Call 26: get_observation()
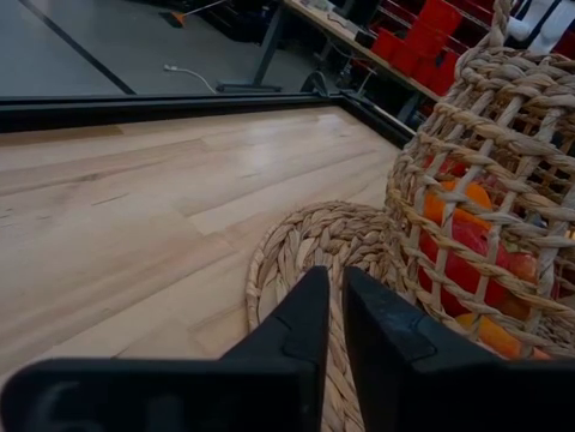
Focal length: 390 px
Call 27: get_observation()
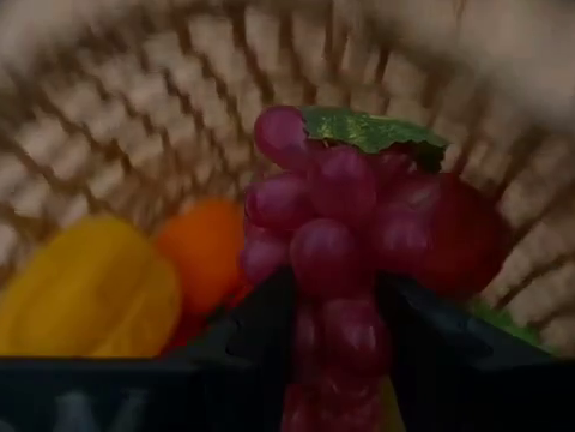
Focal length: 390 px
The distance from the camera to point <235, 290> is 21.2 cm.
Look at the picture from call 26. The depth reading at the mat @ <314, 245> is 34.8 cm.
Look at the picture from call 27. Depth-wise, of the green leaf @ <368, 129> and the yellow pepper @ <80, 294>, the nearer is the green leaf.
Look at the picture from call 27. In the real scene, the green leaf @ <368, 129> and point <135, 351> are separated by 12.5 cm, point to point.
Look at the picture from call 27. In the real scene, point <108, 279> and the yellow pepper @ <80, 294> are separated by 1.2 cm, point to point.
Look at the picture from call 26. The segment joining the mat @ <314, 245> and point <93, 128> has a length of 22.6 cm.
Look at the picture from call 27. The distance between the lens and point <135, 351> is 15.8 cm.
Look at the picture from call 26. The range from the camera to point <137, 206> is 30.3 cm.
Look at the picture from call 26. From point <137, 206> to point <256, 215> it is 10.5 cm.
